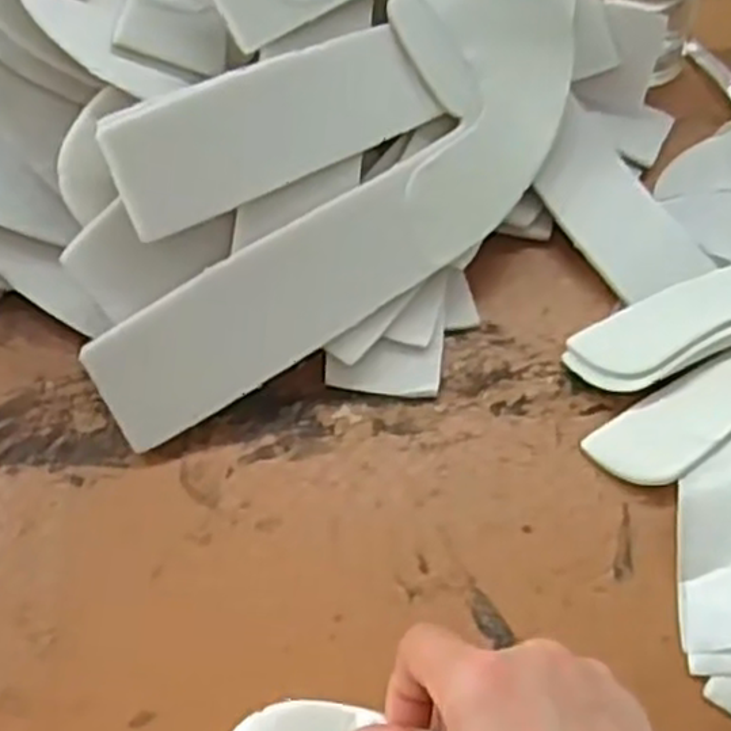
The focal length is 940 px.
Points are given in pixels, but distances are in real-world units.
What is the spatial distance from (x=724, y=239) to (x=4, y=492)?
39.0cm

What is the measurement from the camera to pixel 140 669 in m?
0.385

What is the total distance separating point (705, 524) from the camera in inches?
16.26

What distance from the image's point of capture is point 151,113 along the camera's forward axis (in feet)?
1.401

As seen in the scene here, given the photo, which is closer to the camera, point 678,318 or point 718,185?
point 678,318

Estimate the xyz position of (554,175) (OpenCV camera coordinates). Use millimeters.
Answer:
(105, -106, 527)

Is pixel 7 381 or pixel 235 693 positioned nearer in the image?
pixel 235 693

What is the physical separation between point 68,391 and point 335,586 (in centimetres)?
16.9

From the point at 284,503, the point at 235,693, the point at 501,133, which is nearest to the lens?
the point at 235,693

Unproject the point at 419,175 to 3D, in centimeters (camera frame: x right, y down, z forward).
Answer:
(2.7, -9.6, 47.3)

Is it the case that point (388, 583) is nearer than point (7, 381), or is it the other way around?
point (388, 583)

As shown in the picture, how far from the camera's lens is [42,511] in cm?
42.7

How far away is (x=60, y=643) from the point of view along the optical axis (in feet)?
1.282

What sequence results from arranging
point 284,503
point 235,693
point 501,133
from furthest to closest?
point 501,133, point 284,503, point 235,693

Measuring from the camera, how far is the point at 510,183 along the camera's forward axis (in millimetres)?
495

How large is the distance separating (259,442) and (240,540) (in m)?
0.051

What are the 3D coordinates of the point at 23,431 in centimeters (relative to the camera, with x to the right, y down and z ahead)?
(-16.5, 3.2, 45.3)

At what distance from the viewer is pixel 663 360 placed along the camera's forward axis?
45.4 centimetres

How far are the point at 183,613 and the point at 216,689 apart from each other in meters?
0.035

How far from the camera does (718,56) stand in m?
0.623

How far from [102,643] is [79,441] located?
102 millimetres

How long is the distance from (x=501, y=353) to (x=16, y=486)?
0.243m

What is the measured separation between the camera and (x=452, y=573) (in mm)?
410
